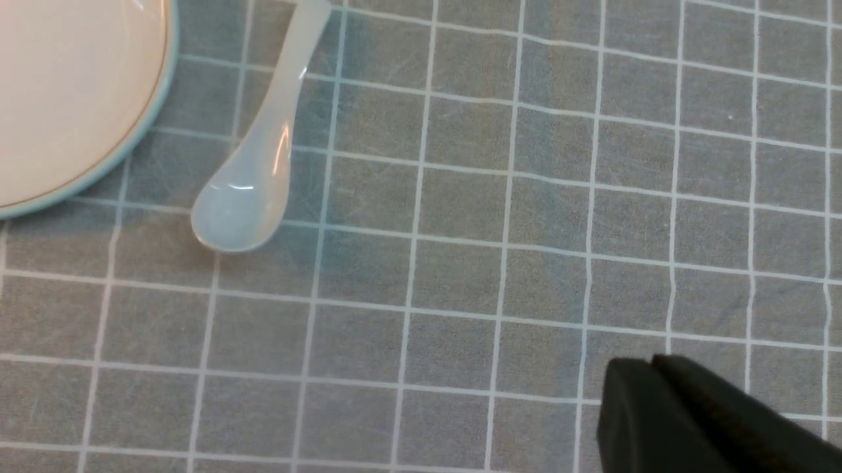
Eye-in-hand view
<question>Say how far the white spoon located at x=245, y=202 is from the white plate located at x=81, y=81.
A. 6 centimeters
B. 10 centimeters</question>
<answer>B</answer>
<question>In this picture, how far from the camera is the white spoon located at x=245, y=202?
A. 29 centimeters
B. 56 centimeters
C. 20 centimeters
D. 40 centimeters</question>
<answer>A</answer>
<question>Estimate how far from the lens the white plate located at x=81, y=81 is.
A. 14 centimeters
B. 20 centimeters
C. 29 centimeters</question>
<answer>C</answer>
